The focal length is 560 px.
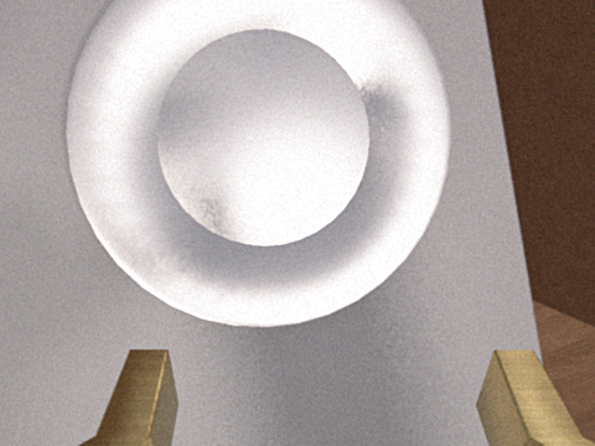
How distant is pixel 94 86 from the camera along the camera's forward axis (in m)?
0.295

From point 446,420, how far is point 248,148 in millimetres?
223

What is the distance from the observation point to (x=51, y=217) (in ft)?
1.023

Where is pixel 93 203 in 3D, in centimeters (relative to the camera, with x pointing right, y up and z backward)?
(-11.2, 1.1, -30.1)

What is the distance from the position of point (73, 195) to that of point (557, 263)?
86.7 cm

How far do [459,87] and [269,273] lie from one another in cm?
16.4

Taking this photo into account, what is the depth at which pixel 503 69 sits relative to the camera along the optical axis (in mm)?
971

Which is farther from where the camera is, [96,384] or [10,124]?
[96,384]

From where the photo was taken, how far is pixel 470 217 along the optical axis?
0.362 m

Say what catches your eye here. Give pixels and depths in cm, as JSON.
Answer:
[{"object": "plate", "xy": [259, 150], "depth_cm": 32.7}]

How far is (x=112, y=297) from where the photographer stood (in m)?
0.324

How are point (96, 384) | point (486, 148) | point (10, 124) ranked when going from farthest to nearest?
point (486, 148) → point (96, 384) → point (10, 124)

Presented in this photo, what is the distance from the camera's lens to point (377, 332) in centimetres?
36.0

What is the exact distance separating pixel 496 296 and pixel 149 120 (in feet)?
0.808

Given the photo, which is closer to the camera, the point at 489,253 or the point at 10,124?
the point at 10,124

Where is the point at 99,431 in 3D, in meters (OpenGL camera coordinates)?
(-0.038, -0.040, -0.106)

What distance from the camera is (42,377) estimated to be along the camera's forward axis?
1.056ft

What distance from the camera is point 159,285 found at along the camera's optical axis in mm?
313
